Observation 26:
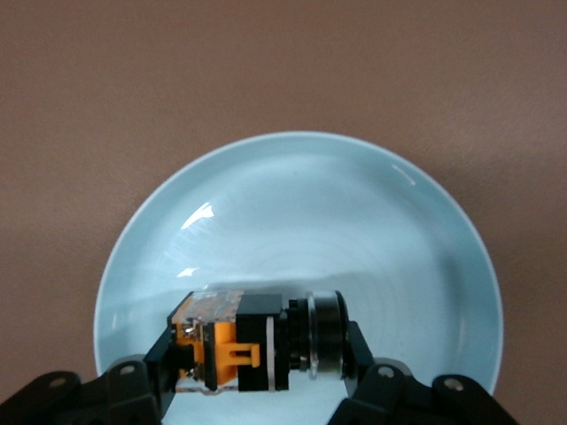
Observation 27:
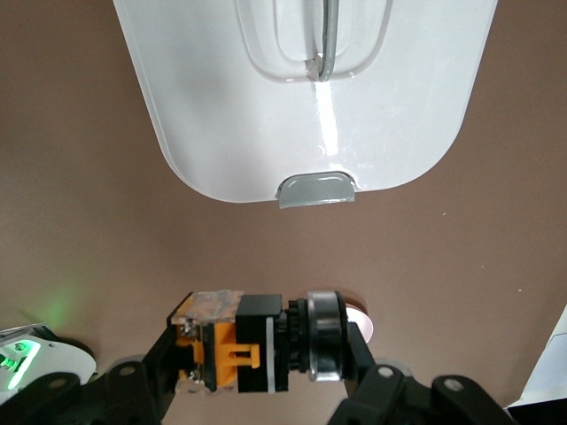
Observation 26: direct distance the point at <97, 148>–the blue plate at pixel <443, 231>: 17cm
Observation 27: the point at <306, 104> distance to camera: 24cm
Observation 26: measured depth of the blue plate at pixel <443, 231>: 16cm
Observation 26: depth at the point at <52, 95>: 16cm
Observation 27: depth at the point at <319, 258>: 55cm
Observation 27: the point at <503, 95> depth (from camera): 41cm
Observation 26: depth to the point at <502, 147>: 17cm
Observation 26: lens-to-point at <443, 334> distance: 17cm
